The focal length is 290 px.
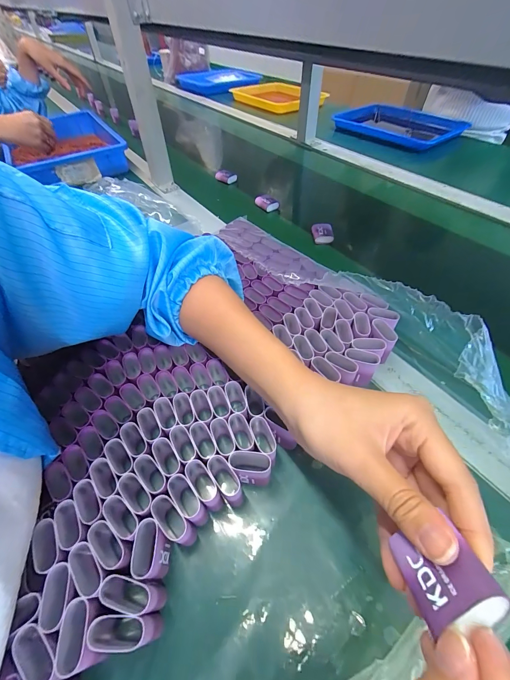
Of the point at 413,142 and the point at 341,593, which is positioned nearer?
the point at 341,593

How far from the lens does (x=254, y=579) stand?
0.228m

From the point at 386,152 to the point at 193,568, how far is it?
40.89 inches

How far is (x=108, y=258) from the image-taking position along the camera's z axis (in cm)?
22.9

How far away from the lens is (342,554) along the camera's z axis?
0.231 m

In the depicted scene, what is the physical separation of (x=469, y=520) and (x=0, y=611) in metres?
0.259

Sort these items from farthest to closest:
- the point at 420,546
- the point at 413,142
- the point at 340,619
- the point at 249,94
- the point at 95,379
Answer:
the point at 249,94 → the point at 413,142 → the point at 95,379 → the point at 340,619 → the point at 420,546

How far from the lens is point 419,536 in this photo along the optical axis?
13.5 cm

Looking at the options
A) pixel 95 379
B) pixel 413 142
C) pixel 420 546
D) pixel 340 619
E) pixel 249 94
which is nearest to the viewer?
pixel 420 546

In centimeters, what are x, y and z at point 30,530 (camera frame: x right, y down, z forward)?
(-15.3, 13.0, 20.0)

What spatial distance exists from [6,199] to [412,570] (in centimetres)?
29.7

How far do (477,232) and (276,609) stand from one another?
741mm

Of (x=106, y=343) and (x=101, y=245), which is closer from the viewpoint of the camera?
(x=101, y=245)

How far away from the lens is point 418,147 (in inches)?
31.25

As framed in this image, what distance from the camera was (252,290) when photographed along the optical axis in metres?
0.373

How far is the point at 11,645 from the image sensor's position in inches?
6.97

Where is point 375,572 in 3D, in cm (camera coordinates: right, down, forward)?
(9.1, 17.5, 22.1)

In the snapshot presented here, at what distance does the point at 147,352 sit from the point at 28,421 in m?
0.139

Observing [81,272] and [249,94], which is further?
[249,94]

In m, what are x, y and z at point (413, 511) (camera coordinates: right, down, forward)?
(0.076, 0.082, 0.141)

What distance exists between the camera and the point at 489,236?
0.614 m

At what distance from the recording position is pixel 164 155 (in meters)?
0.651

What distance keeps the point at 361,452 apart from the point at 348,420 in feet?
0.060
